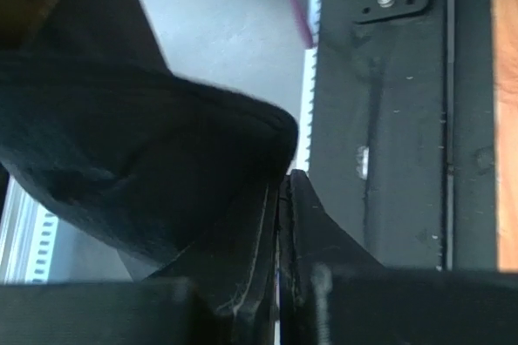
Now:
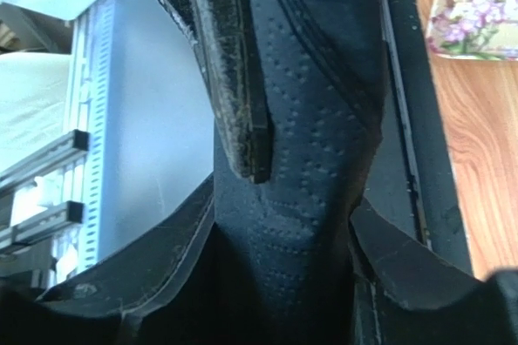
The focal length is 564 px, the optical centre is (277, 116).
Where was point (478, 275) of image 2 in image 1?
[502, 221]
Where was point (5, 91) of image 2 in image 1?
out of view
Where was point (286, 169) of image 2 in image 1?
moved
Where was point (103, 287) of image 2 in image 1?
on the gripper
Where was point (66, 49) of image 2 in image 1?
out of view
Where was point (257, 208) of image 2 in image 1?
moved
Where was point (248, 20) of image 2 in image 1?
moved
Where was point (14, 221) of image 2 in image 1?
out of view
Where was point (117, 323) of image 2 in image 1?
on the gripper
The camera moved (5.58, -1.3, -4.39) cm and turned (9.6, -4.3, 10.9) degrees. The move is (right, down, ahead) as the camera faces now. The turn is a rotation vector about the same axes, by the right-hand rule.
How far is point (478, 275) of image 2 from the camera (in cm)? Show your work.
In image 1: (502, 221)
Lens distortion: small
Without the rotation = (502, 221) rotated by (-9.6, 4.3, -10.9) degrees = (590, 275)
Parallax in x = 590 − 478 = 112 px
Pixels from centre = 590 − 277 = 313 px
Depth = (focal length × move right − pixels from centre × move ahead) / parallax = (564 × 5.58 − 313 × (-4.39)) / 112 = (3147.12 − (-1374.07)) / 112 = 4521.19 / 112 = 40.4 cm
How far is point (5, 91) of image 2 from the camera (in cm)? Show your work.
In image 1: out of view, so can't triangulate
Depth by eye ≈ 140.0 cm
